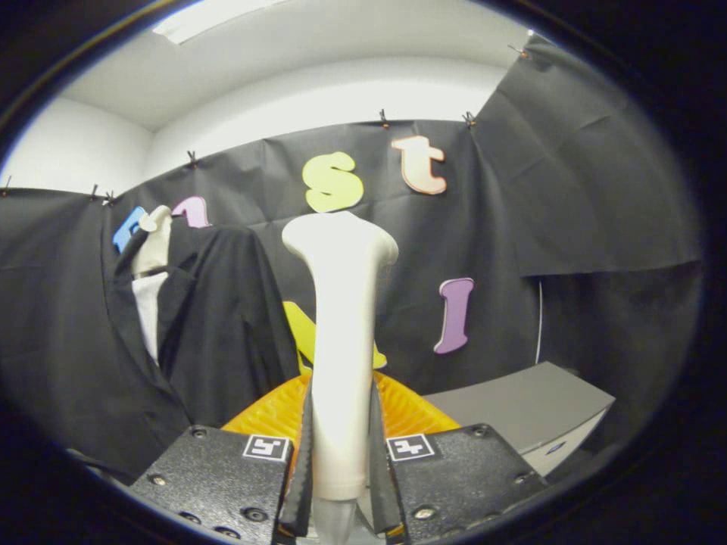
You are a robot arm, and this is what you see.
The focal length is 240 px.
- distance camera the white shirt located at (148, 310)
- Estimated at 11.4 in.
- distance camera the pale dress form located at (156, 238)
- Estimated at 12.9 in.
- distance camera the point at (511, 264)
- Estimated at 29.5 in.
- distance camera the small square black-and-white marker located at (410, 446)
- Estimated at 2.3 in.
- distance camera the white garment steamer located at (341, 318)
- Estimated at 5.0 in.
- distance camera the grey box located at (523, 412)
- Estimated at 12.3 in.
